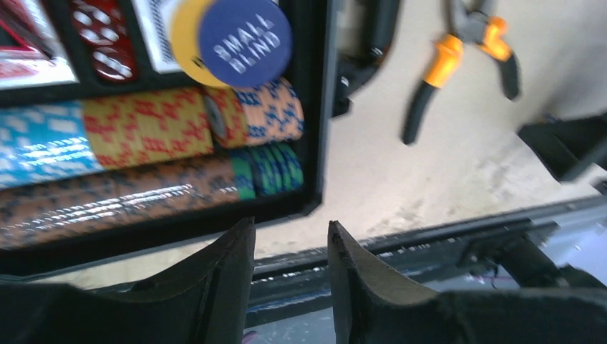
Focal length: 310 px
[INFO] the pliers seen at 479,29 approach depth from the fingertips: 144 millimetres
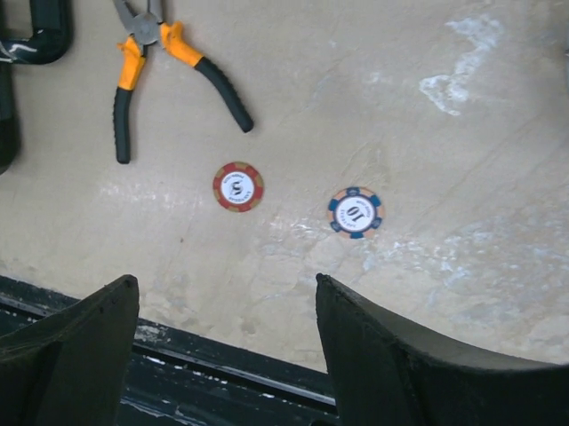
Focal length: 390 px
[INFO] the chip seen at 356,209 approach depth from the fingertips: 120 millimetres
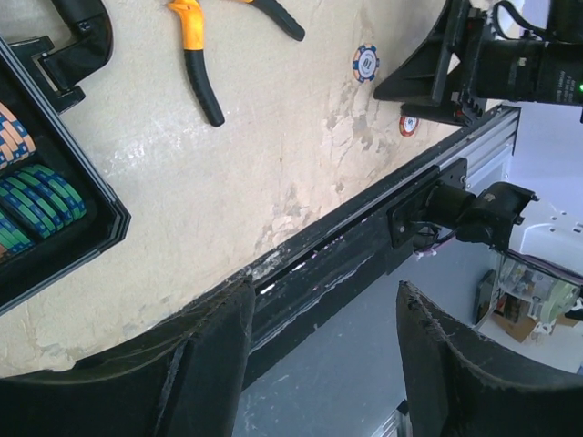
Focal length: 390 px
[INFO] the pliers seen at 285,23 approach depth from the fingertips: 256 millimetres
